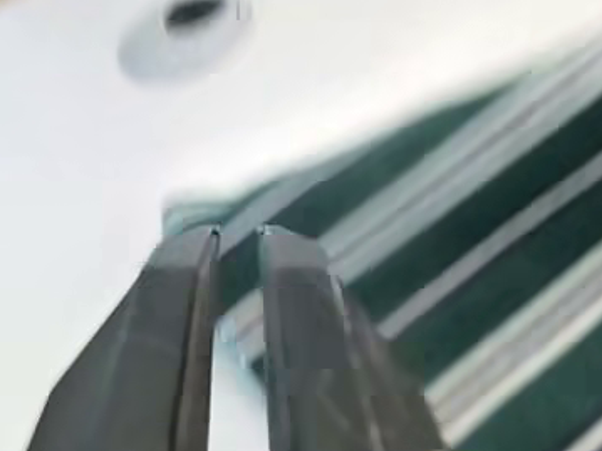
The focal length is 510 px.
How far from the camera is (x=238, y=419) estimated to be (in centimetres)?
9.3

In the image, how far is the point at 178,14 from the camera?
0.249 m

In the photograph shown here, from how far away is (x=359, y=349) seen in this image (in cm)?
6.2

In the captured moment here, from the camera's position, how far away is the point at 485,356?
9.5 cm

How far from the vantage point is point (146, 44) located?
0.239 metres

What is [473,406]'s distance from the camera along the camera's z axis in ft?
0.297

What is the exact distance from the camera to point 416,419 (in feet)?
0.190

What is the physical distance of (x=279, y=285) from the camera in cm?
7.0
